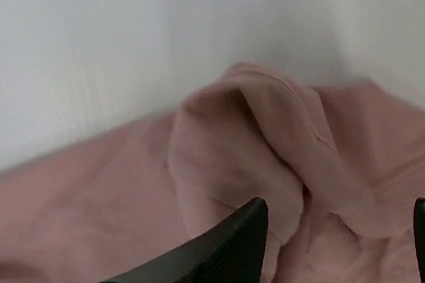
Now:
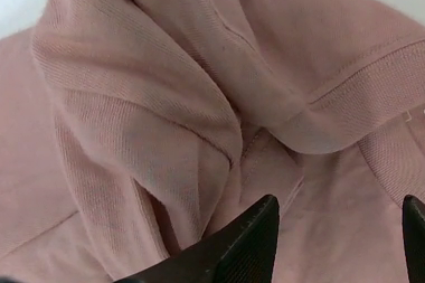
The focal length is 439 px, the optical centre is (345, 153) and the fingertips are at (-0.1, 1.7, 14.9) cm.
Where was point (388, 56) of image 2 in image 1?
out of view
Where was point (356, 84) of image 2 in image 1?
[410, 181]
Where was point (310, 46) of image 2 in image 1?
[376, 149]
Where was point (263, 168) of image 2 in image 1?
[329, 244]
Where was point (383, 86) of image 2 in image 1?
out of view
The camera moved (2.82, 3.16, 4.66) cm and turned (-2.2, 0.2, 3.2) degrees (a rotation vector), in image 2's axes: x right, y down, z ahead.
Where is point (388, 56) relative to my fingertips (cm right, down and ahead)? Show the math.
In image 1: out of view, so can't triangulate
Depth by eye ≈ 17.3 cm
Right of the camera = (x − centre x) × depth ÷ focal length = (388 − 345) × 17.3 ÷ 439 = 1.7 cm
Down from the camera = (y − centre y) × depth ÷ focal length = (56 − 153) × 17.3 ÷ 439 = -3.8 cm
From the fingertips = (right, down, depth) − fingertips = (1.7, -3.8, 17.3) − (-0.1, 1.7, 14.9) = (1.8, -5.5, 2.4) cm
Between the fingers? no
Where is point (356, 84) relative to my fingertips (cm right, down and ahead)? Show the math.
In image 1: (410, 181)
Lens distortion: small
With the camera's turn undone = (410, 181) rotated by (2.2, -0.2, -3.2) degrees = (409, 160)
Shift in y = 160 − 84 = 76 px
Pixels from centre = 160 − 153 = 7 px
Depth = (focal length × move down − pixels from centre × move ahead) ÷ shift = (439 × 3.16 − 7 × 4.66) ÷ 76 = (1387.24 − 32.62) ÷ 76 = 1354.62 ÷ 76 = 17.8 cm
Right of the camera = (x − centre x) × depth ÷ focal length = (356 − 345) × 17.8 ÷ 439 = 0.4 cm
Down from the camera = (y − centre y) × depth ÷ focal length = (84 − 153) × 17.8 ÷ 439 = -2.8 cm
From the fingertips = (right, down, depth) − fingertips = (0.4, -2.8, 17.8) − (-0.1, 1.7, 14.9) = (0.5, -4.5, 2.9) cm
Between the fingers? no
